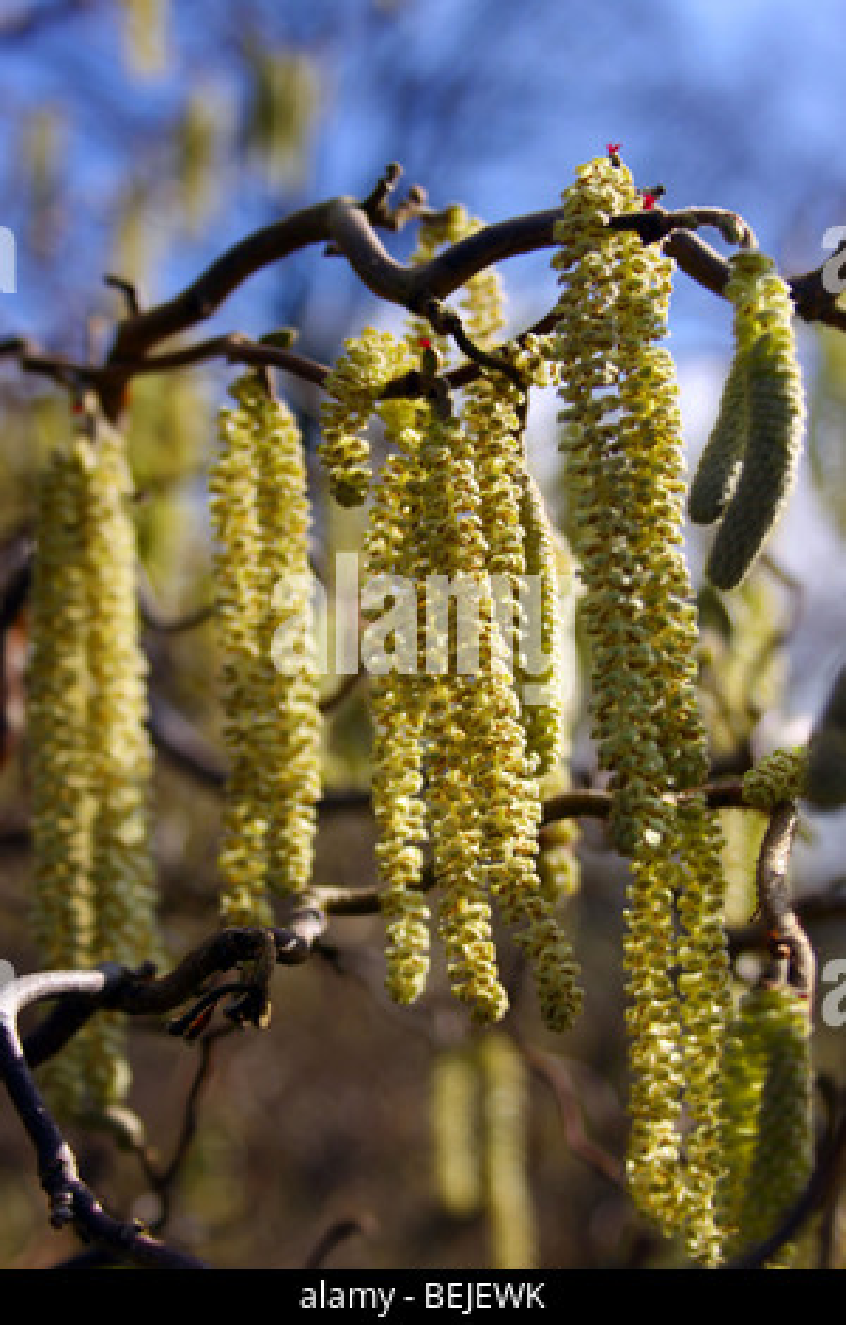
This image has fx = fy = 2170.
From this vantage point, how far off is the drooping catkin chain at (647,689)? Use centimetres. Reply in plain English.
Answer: Relative to the camera, the drooping catkin chain at (647,689) sits at a depth of 23.7 cm.
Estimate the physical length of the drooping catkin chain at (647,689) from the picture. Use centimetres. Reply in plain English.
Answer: The length of the drooping catkin chain at (647,689) is about 12.3 cm.
